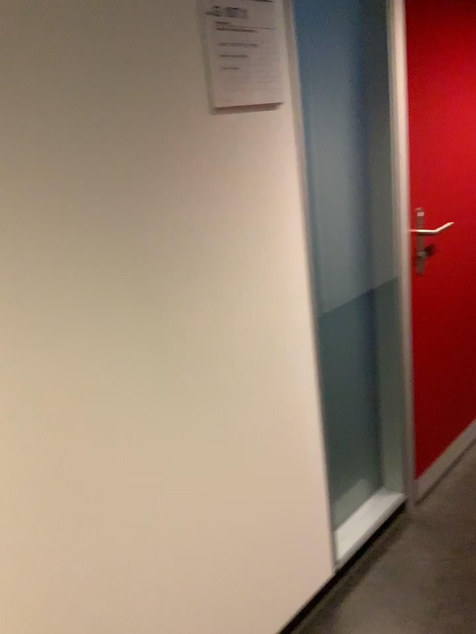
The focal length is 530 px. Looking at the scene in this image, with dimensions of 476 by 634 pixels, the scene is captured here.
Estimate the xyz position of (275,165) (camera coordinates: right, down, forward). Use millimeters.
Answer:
(91, -343, 1263)

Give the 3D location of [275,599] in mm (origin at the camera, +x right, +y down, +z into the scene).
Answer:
(109, 824, 1510)

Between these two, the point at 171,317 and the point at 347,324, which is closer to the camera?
the point at 171,317

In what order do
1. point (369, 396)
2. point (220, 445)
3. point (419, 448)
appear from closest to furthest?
point (220, 445)
point (369, 396)
point (419, 448)

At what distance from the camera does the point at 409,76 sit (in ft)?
5.40

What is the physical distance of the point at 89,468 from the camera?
1.00 m

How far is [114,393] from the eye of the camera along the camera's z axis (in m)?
1.02

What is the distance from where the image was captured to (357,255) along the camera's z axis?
5.79 feet

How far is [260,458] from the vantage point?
1.36 metres

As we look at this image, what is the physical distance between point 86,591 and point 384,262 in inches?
49.8

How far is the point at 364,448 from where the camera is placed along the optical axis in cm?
195

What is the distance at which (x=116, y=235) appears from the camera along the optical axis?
0.98 meters

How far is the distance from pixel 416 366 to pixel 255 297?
1010 millimetres

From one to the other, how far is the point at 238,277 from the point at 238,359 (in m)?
0.19

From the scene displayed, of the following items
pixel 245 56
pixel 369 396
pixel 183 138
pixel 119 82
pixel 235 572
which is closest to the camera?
pixel 119 82

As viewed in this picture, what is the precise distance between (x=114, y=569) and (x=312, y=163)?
44.4 inches

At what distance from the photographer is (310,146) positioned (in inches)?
57.9

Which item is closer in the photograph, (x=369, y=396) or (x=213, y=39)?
(x=213, y=39)

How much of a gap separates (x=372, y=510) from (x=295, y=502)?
57cm

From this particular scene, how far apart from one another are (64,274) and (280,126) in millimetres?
646

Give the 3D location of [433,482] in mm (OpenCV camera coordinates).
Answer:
(809, 711, 2180)

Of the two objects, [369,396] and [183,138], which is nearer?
[183,138]

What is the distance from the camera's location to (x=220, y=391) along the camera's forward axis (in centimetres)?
123
